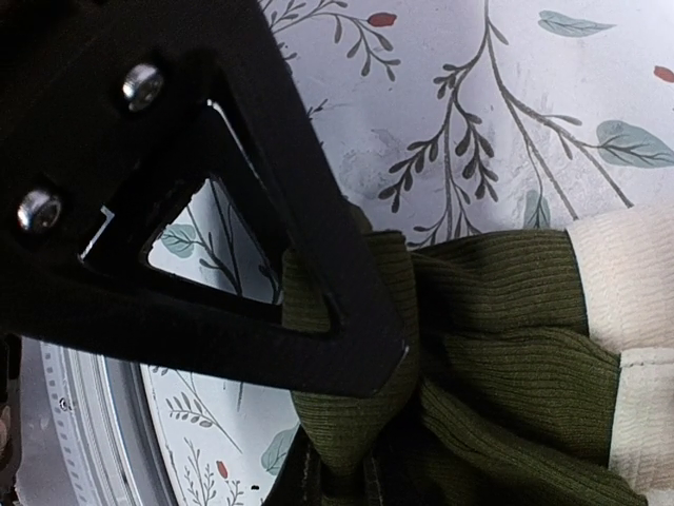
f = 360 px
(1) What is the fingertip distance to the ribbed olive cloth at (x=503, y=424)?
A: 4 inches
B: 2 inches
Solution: B
